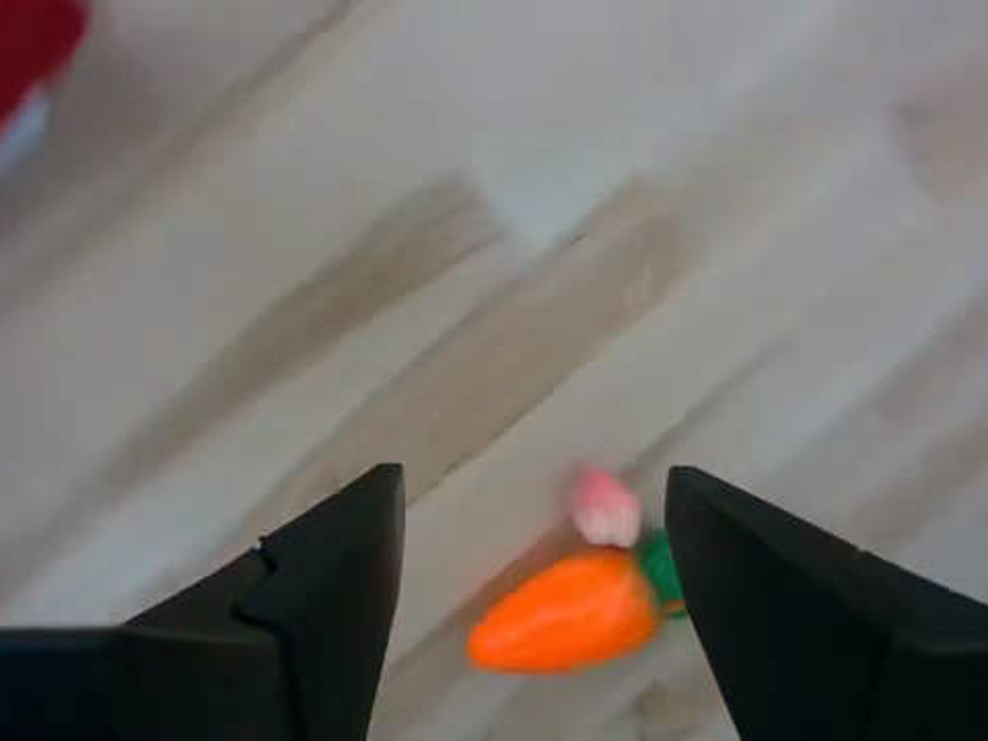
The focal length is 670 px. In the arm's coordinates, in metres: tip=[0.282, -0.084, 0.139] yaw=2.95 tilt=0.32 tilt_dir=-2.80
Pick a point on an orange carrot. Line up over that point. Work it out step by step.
Orange carrot: pixel (565, 612)
Going straight down, the gripper lands at: (391, 353)
Error right in the picture ≈ 0.063 m
Error up in the picture ≈ -0.103 m
Picture right, in the arm's axes = (cos(yaw), sin(yaw)) = (cos(2.95), sin(2.95)) = (-0.982, 0.190)
Picture up, in the arm's axes = (-sin(yaw), cos(yaw)) = (-0.190, -0.982)
Move = error right × picture right + error up × picture up = 0.063 × (-0.982, 0.190) + (-0.103) × (-0.190, -0.982) = (-0.042, 0.113) m
New position = tip + move = (0.282, -0.084) + (-0.042, 0.113) = (0.240, 0.029) m
Length of the move = √((-0.042)² + 0.113²) = 0.121 m
Lined up already (within 0.02 m)? 0.121 ≥ 0.02, so no
